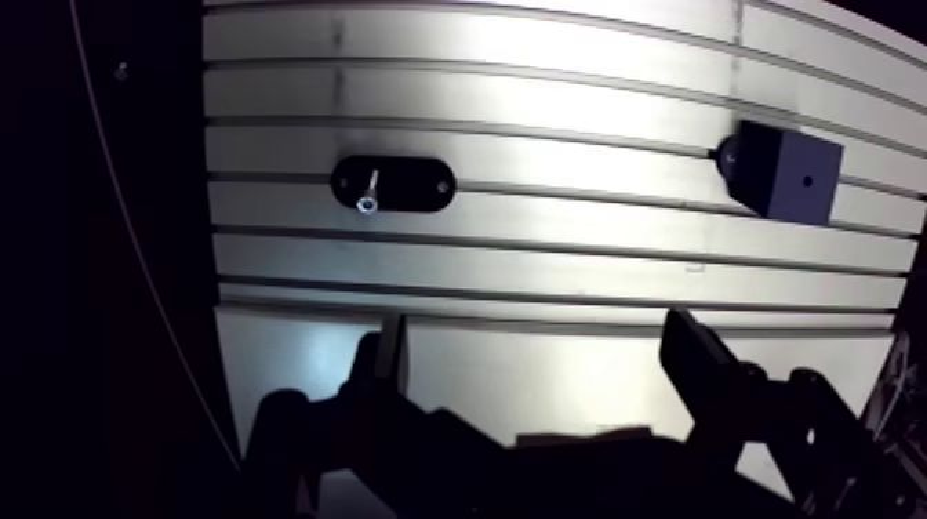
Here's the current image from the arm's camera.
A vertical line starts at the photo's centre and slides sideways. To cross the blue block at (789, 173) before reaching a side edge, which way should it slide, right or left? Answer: right
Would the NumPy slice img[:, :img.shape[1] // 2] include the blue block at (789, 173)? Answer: no
